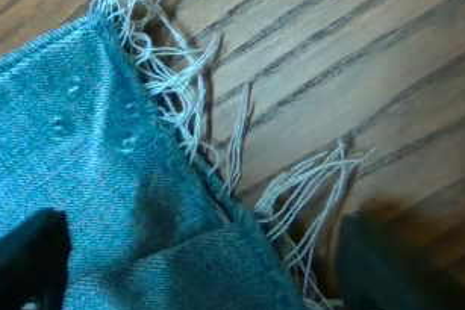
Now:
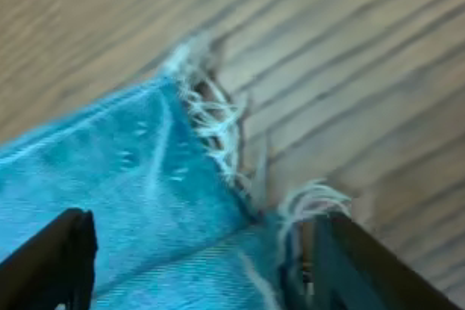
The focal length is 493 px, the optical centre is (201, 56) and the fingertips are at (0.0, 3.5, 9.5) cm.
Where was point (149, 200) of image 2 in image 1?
[89, 179]
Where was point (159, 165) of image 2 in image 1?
[101, 133]
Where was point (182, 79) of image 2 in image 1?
[124, 15]
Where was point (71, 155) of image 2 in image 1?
out of view
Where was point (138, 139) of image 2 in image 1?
[71, 99]
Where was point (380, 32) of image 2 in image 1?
out of view
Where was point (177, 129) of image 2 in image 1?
[121, 83]
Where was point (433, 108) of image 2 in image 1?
out of view
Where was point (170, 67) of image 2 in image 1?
out of view
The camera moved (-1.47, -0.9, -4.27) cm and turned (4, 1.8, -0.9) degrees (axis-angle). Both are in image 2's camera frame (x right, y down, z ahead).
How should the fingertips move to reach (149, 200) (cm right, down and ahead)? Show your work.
Same point in image 1: (89, 179)
Lens distortion: small
With the camera's turn undone = (89, 179) rotated by (-4, -1.8, 0.9) degrees = (68, 215)
Shift in x = 68 - 149 = -81 px
Pixels from centre = 68 - 201 = -133 px
Depth = (focal length * move right - pixels from centre * move ahead) / shift = (493 * (-1.47) - (-133) * (-4.27)) / (-81) = (-724.71 - 567.91) / (-81) = -1292.62 / (-81) = 16.0 cm
Right of the camera = (x - centre x) * depth / focal length = (149 - 201) * 16.0 / 493 = -1.7 cm
Down from the camera = (y - centre y) * depth / focal length = (200 - 56) * 16.0 / 493 = 4.7 cm
Offset = (right, down, depth) - fingertips = (-1.7, 4.7, 16.0) - (0.0, 3.5, 9.5) = (-1.7, 1.2, 6.5) cm
Between the fingers? no
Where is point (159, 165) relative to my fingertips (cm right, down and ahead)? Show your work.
Same point in image 1: (101, 133)
Lens distortion: small
With the camera's turn undone = (101, 133) rotated by (-4, -1.8, 0.9) degrees = (82, 168)
Shift in x = 82 - 159 = -77 px
Pixels from centre = 82 - 201 = -119 px
Depth = (focal length * move right - pixels from centre * move ahead) / shift = (493 * (-1.47) - (-119) * (-4.27)) / (-77) = (-724.71 - 508.13) / (-77) = -1232.84 / (-77) = 16.0 cm
Right of the camera = (x - centre x) * depth / focal length = (159 - 201) * 16.0 / 493 = -1.4 cm
Down from the camera = (y - centre y) * depth / focal length = (165 - 56) * 16.0 / 493 = 3.5 cm
Offset = (right, down, depth) - fingertips = (-1.4, 3.5, 16.0) - (0.0, 3.5, 9.5) = (-1.4, 0.0, 6.5) cm
Between the fingers? no
